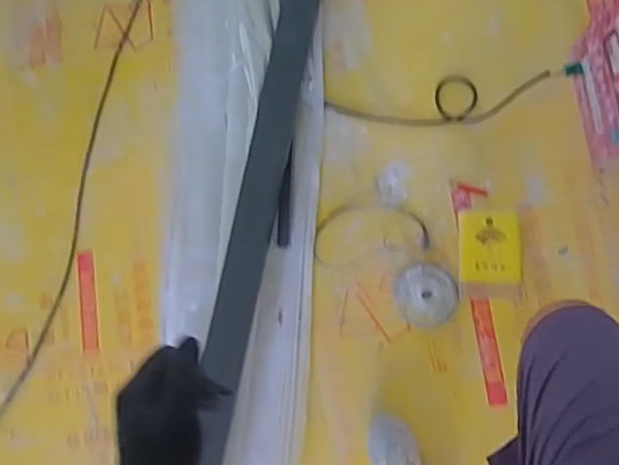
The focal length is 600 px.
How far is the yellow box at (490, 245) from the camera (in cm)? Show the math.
Opposite edges: (490, 210), (490, 289)
Real size ≈ 18.8 cm
Size in pixels = 289 - 210 = 79 px
Depth = focal length × real size / size in pixels = 600 × 18.8 / 79 = 142.8 cm
